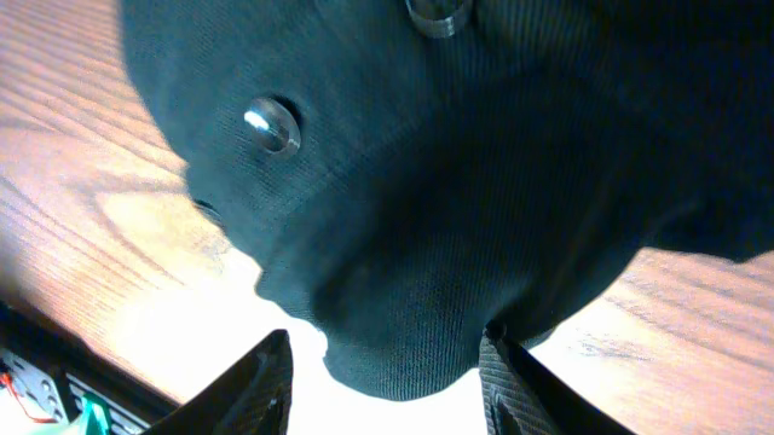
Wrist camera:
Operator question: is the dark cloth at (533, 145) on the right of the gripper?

Yes

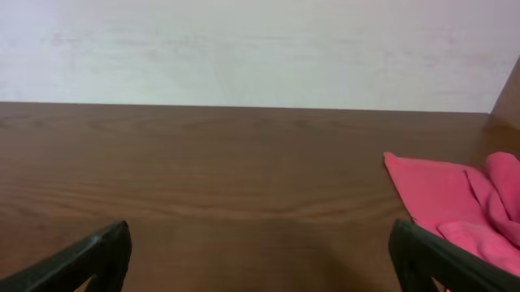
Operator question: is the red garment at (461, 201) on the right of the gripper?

Yes

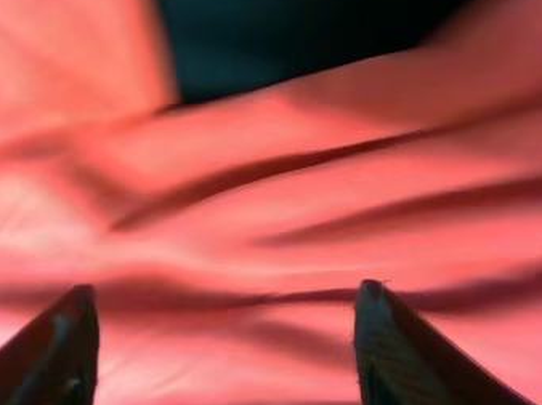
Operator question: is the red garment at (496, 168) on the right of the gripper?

Yes

